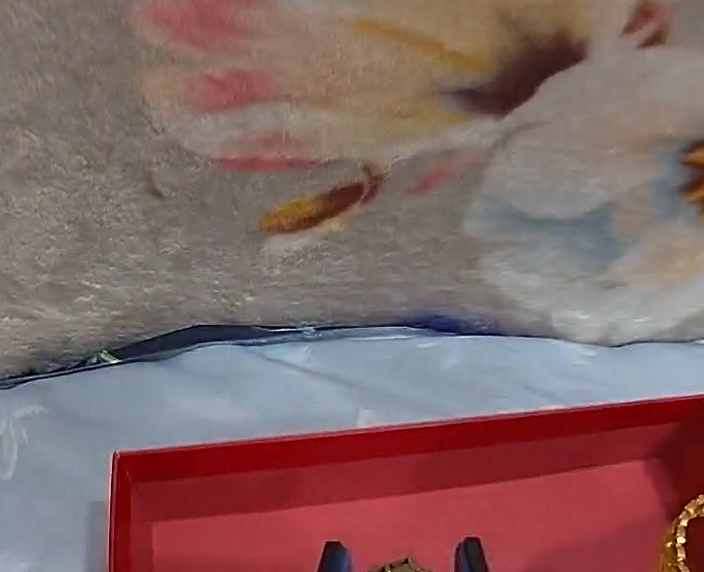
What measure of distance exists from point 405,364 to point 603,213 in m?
0.123

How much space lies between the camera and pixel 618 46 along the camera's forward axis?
0.204 meters

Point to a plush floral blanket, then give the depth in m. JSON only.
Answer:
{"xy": [10, 61], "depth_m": 0.188}

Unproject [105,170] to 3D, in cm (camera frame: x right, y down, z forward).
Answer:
(-10.1, -5.1, 23.1)

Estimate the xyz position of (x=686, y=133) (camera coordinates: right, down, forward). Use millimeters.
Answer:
(145, -74, 231)

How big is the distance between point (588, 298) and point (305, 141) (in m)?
0.178

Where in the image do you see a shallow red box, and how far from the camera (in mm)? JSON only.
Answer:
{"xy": [402, 440], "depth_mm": 205}

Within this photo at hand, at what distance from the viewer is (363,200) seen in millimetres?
259

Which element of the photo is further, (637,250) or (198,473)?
(637,250)

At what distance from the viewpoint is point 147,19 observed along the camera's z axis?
0.188 m

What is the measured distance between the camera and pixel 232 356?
29.8 centimetres

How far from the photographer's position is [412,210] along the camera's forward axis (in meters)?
0.265

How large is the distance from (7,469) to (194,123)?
177 millimetres

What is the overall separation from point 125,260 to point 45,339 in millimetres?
75

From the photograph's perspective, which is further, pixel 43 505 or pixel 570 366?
pixel 570 366

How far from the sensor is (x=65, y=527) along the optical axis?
0.219m

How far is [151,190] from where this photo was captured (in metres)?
0.242

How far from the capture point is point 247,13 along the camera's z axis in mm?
192

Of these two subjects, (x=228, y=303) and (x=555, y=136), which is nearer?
(x=555, y=136)
